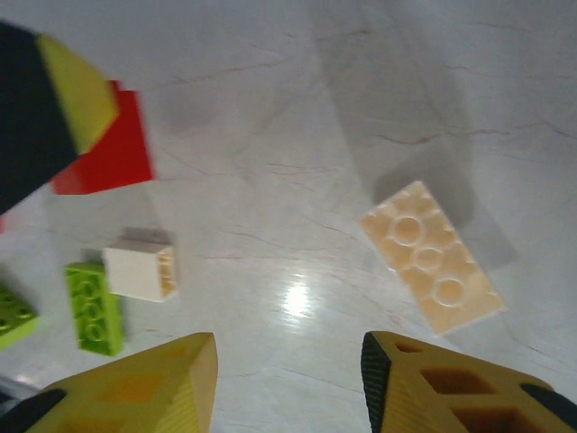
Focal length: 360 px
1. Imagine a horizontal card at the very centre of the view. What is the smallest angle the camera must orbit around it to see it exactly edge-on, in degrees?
67
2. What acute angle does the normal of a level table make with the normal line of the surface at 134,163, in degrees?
69
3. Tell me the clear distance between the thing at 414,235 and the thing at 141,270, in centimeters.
12
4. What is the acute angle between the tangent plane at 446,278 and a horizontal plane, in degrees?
3
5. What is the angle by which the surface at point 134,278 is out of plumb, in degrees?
89
